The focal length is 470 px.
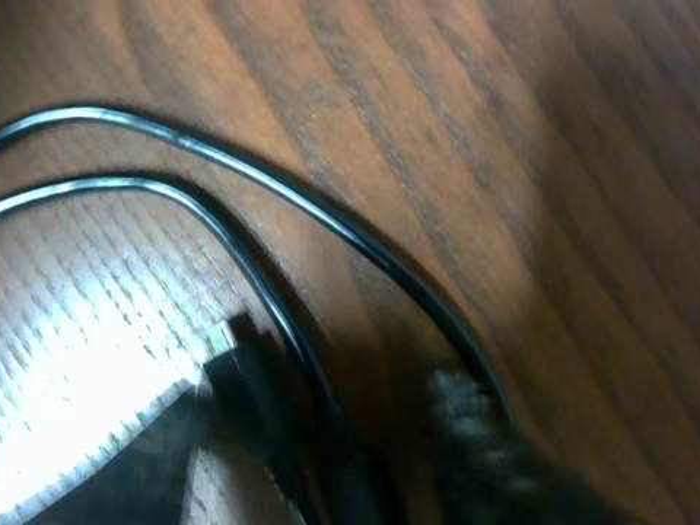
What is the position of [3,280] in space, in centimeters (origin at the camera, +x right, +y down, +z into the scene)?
(-7.5, 0.4, 9.5)

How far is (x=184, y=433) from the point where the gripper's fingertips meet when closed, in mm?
27

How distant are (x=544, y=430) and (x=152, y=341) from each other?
84mm

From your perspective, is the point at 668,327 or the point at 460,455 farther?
the point at 668,327

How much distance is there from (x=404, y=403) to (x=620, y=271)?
0.170ft

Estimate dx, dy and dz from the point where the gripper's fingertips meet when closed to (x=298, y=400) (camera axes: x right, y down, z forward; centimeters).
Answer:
(-0.1, -0.6, 0.2)

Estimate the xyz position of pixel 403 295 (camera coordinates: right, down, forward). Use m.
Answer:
(0.011, 0.007, 0.100)

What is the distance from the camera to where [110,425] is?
3.79 inches

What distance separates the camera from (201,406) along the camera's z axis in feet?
0.310

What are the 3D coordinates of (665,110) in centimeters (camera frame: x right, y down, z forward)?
(6.5, -3.1, 10.3)

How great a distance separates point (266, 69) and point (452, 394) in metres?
0.078

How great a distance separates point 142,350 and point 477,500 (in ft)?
0.228

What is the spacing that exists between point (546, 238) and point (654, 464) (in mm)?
51

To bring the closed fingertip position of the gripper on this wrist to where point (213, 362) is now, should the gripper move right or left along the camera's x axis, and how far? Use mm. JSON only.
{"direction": "left", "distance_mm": 19}

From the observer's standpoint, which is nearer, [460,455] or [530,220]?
[460,455]

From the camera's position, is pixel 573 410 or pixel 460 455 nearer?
pixel 460 455

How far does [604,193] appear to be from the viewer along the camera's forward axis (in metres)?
0.102

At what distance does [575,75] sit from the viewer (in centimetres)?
10.2

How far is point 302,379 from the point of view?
96 millimetres

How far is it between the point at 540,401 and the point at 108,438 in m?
0.091

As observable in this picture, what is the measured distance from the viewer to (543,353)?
0.101m

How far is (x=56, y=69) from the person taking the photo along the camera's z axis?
96 millimetres

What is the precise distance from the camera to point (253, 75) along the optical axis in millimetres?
98

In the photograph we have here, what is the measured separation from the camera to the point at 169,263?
9.7 centimetres
